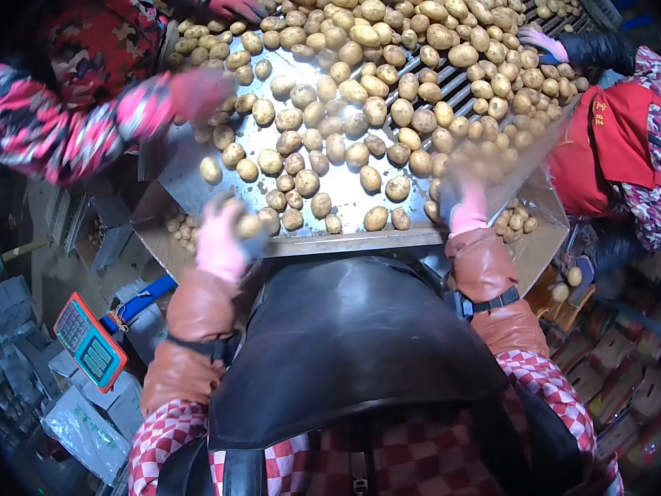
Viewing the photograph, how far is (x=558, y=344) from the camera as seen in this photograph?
122.3cm

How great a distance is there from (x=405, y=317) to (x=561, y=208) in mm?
648

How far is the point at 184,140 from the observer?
494mm

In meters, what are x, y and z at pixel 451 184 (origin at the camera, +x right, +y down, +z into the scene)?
(0.223, -0.118, 0.422)

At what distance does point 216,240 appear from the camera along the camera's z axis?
1.134 ft

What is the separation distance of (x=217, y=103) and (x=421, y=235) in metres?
0.464

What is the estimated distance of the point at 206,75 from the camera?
315 mm

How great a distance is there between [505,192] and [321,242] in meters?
0.422

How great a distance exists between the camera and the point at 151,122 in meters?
0.290

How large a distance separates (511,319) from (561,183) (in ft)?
1.691

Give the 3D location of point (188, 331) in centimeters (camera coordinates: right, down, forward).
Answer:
(-20.4, 11.8, 30.8)

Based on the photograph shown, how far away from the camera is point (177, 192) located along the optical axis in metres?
0.530

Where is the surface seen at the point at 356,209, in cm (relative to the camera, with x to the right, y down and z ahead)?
(5.4, -8.0, 52.6)

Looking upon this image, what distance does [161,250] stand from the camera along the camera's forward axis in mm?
690

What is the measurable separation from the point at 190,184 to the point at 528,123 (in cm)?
83.9

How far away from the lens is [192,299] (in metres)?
0.321

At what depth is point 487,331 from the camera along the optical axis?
1.056 feet
